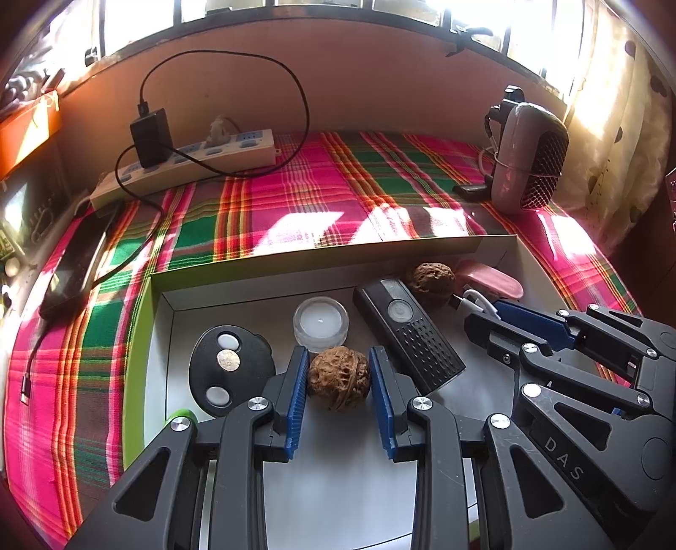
depth to the pink case located at (491,279): 14.1 centimetres.
depth to the shallow white box located at (339,260): 13.8 centimetres.
depth to the point at (388,411): 7.5 centimetres.
depth to the black oval fob located at (227,364): 10.2 centimetres.
depth to the point at (302,501): 8.5 centimetres.
depth to the white power strip located at (186,166): 23.2 centimetres.
depth reading for the point at (275,173): 25.6 centimetres.
farther from viewpoint the brown walnut located at (339,378) vs the point at (199,306): The point at (199,306).
